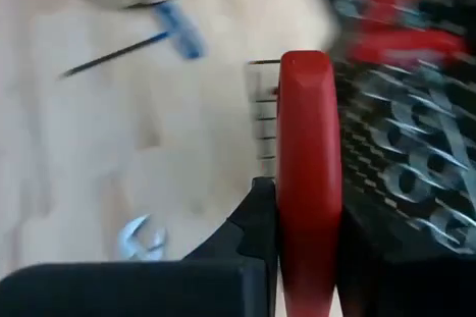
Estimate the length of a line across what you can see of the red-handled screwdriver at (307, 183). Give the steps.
Physical size: about 1.5 cm
Edges: (276, 183), (341, 183)
Apparent size = 341 - 276 = 65 px
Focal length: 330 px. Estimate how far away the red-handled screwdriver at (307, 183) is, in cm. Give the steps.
Distance = focal length * physical size / apparent size = 330 * 1.5 / 65 = 7.6 cm
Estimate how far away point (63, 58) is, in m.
0.438
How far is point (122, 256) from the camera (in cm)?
36.0
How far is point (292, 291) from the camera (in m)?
0.085
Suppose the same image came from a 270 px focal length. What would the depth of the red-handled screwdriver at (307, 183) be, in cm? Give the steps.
Distance = focal length * physical size / apparent size = 270 * 1.5 / 65 = 6.2 cm
